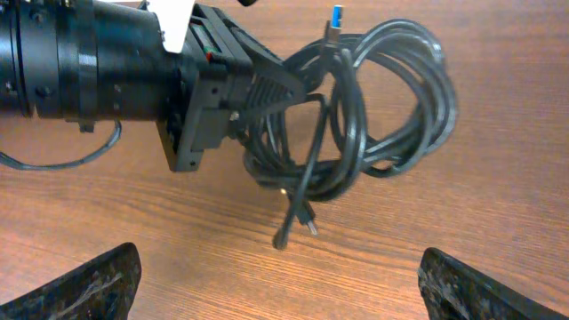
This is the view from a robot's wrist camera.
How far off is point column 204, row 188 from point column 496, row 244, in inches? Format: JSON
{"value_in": 12}

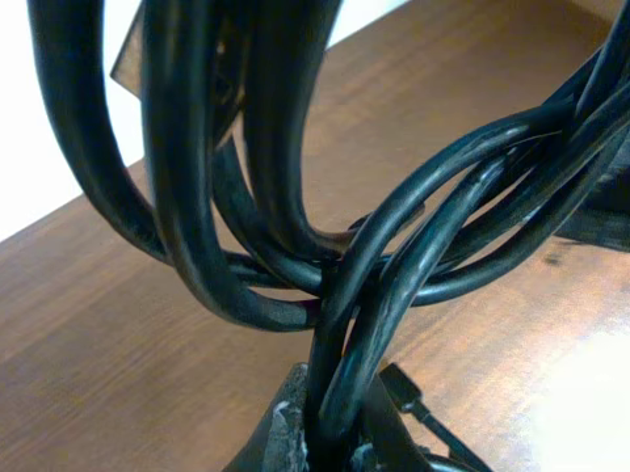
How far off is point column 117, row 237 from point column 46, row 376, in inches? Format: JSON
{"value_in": 6}

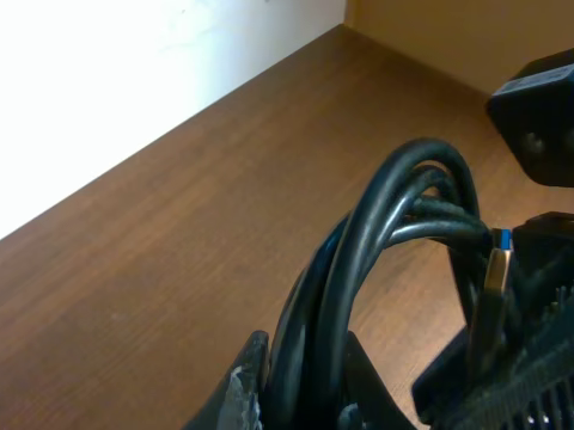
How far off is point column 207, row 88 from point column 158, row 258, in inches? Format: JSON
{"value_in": 12}

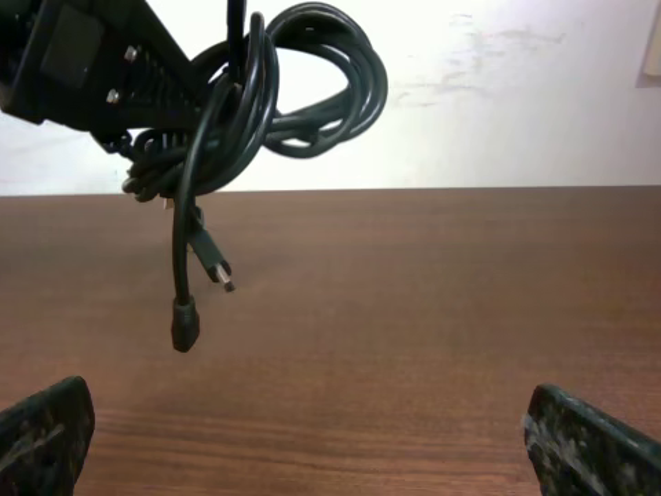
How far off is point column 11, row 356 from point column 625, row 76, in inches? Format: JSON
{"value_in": 28}

